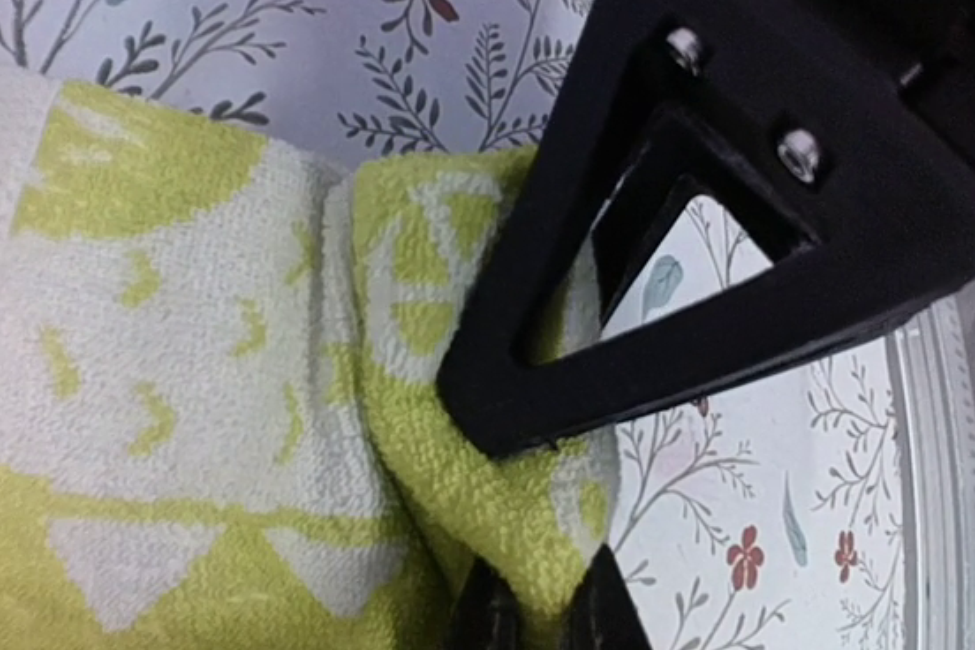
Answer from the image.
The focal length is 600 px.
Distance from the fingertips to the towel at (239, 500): 5.2 centimeters.
